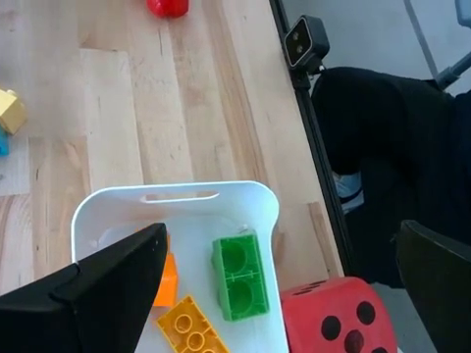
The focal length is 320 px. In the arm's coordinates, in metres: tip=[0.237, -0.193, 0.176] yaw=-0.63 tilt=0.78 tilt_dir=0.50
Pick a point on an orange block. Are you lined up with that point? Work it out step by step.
Orange block: pixel (168, 287)
Spot straight below the gripper: (181, 268)
Error right in the picture ≈ -0.019 m
Error up in the picture ≈ -0.016 m
Picture right, in the arm's axes = (cos(yaw), sin(yaw)) = (cos(-0.63), sin(-0.63)) = (0.808, -0.589)
Picture up, in the arm's axes = (-sin(yaw), cos(yaw)) = (0.589, 0.808)
Move = error right × picture right + error up × picture up = -0.019 × (0.808, -0.589) + (-0.016) × (0.589, 0.808) = (-0.025, -0.002) m
Goal = tip + move = (0.237, -0.193) + (-0.025, -0.002) = (0.212, -0.195) m
Distance to move = √((-0.025)² + (-0.002)²) = 0.025 m
Lined up (within 0.02 m)? 0.025 ≥ 0.02, so no
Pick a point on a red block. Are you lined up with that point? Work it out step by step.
Red block: pixel (337, 318)
Spot straight below the gripper: (181, 268)
Error right in the picture ≈ 0.100 m
Error up in the picture ≈ -0.036 m
Picture right, in the arm's axes = (cos(yaw), sin(yaw)) = (cos(-0.63), sin(-0.63)) = (0.808, -0.589)
Picture up, in the arm's axes = (-sin(yaw), cos(yaw)) = (0.589, 0.808)
Move = error right × picture right + error up × picture up = 0.100 × (0.808, -0.589) + (-0.036) × (0.589, 0.808) = (0.060, -0.088) m
Goal = tip + move = (0.237, -0.193) + (0.060, -0.088) = (0.297, -0.281) m
Distance to move = √(0.060² + (-0.088)²) = 0.107 m
Lined up (within 0.02 m)? 0.107 ≥ 0.02, so no
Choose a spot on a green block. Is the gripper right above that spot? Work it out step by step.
Green block: pixel (242, 295)
Spot straight below the gripper: (181, 268)
Error right in the picture ≈ 0.044 m
Error up in the picture ≈ -0.021 m
Picture right, in the arm's axes = (cos(yaw), sin(yaw)) = (cos(-0.63), sin(-0.63)) = (0.808, -0.589)
Picture up, in the arm's axes = (-sin(yaw), cos(yaw)) = (0.589, 0.808)
Move = error right × picture right + error up × picture up = 0.044 × (0.808, -0.589) + (-0.021) × (0.589, 0.808) = (0.023, -0.043) m
Goal = tip + move = (0.237, -0.193) + (0.023, -0.043) = (0.260, -0.236) m
Distance to move = √(0.023² + (-0.043)²) = 0.049 m
Lined up (within 0.02 m)? 0.049 ≥ 0.02, so no
